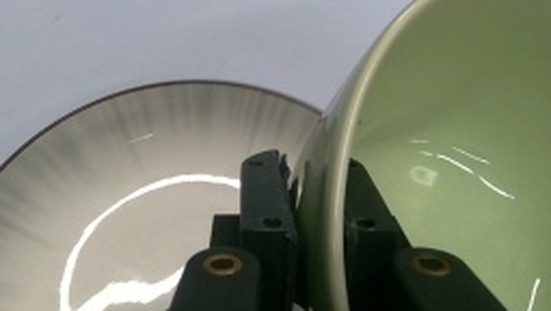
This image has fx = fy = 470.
Prompt: Can you see the plate?
Response: yes

Prompt: Point to the bowl wall. If something is missing from the image, reply "n/a".
Response: (485, 176)

Prompt: What is the depth value of the point at (85, 158), in m?
Response: 0.177m

Prompt: Distance from camera to the point at (113, 195): does it exceed 0.09m?
Response: yes

